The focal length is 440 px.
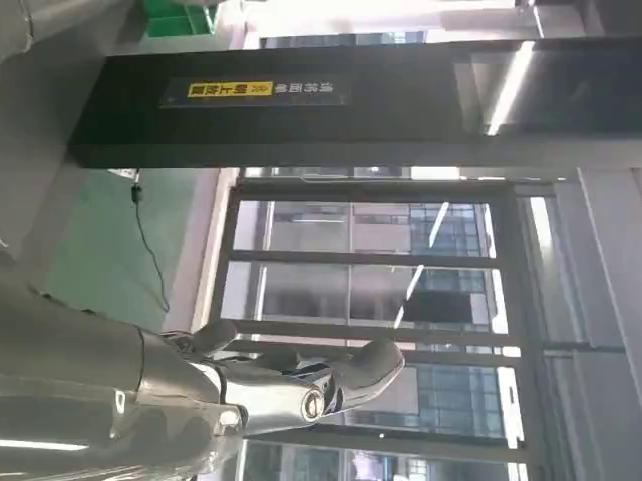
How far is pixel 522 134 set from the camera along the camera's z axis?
0.41 meters

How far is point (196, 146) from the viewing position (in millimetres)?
423

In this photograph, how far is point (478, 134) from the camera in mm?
411

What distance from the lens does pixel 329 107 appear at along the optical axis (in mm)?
434

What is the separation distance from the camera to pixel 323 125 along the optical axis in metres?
0.42
